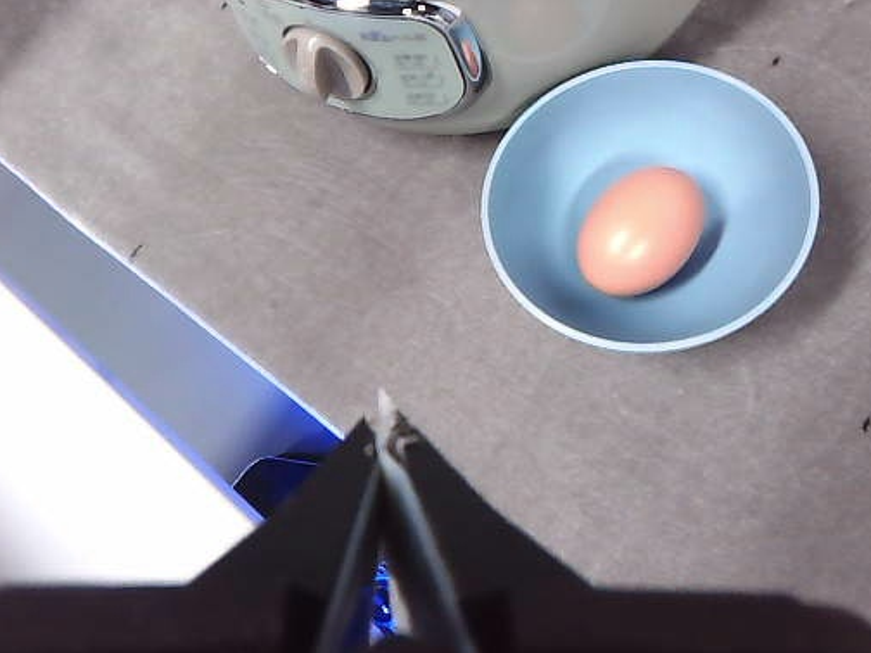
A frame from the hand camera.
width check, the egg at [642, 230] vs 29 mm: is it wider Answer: Yes
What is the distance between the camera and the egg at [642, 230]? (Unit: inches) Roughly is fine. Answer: Approximately 12 in.
